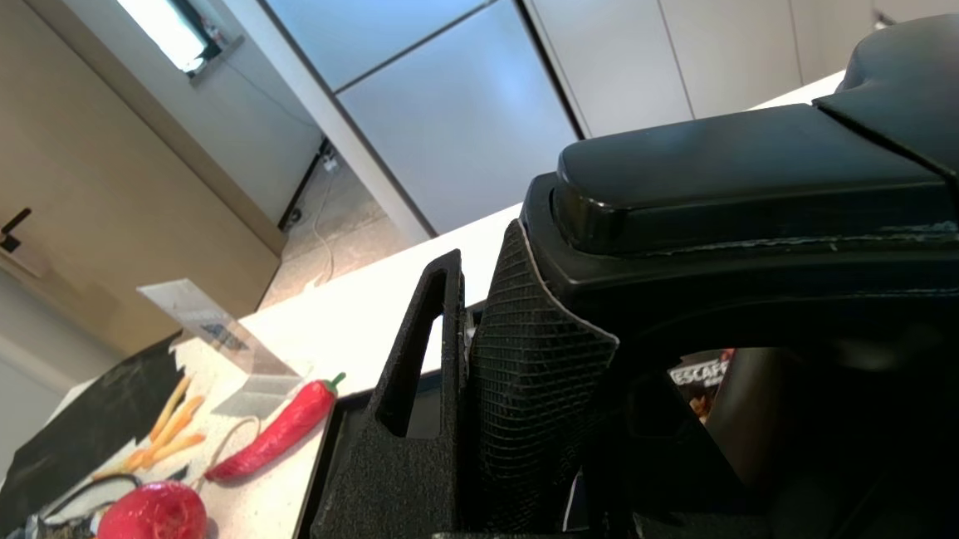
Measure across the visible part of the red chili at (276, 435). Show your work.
Real size ≈ 13.8 cm
Opposite edges: (225, 482), (329, 389)
Size in the image = √((329 − 225)² + (482 − 389)²) = 140 px
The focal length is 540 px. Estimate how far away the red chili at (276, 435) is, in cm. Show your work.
Depth = focal length × real size ÷ size in the image = 540 × 13.8 ÷ 140 = 53.2 cm
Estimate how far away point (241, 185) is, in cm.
329.7
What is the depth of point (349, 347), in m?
0.567
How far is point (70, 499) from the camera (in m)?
0.643
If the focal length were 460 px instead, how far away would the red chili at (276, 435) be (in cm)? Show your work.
Depth = focal length × real size ÷ size in the image = 460 × 13.8 ÷ 140 = 45.3 cm
